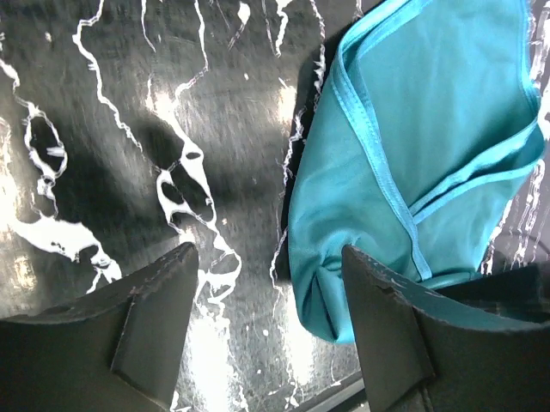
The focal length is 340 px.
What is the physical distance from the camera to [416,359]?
0.077m

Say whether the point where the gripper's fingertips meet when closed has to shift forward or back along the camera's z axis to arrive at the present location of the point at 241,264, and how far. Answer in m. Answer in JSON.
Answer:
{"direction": "forward", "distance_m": 0.035}

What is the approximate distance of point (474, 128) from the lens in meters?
0.253

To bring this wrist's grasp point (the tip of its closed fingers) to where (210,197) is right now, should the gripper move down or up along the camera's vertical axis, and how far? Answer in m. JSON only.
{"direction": "up", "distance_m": 0.025}

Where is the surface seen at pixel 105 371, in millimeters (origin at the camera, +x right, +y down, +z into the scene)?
(-33, 32, 64)

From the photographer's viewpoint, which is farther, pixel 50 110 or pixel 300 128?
pixel 300 128

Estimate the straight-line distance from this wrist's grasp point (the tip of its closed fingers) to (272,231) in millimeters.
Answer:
40

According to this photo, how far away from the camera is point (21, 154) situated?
0.396 feet

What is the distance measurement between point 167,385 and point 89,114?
0.335ft

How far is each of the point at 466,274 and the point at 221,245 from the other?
0.757 ft

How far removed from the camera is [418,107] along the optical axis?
0.708 feet

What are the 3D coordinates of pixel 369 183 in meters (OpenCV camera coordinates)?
(0.055, -0.015, 0.200)

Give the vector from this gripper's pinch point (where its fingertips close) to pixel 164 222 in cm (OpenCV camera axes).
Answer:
(-5.0, -1.3, 0.6)

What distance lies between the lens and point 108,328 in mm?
65

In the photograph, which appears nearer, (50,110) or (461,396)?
(461,396)

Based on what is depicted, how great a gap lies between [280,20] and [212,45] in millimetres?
36

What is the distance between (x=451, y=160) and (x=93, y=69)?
9.29 inches

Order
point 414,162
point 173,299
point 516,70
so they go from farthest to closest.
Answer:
1. point 516,70
2. point 414,162
3. point 173,299

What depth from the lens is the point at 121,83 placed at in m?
0.130

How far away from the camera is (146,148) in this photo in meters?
0.142

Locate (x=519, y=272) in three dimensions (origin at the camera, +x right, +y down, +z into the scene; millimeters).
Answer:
(118, 31, 161)

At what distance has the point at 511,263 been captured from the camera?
0.366 meters

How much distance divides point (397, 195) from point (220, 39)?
0.453 ft

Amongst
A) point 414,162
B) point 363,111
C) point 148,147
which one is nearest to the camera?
point 148,147

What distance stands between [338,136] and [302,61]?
0.136 feet

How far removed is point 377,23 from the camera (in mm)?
178

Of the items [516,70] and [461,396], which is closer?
[461,396]
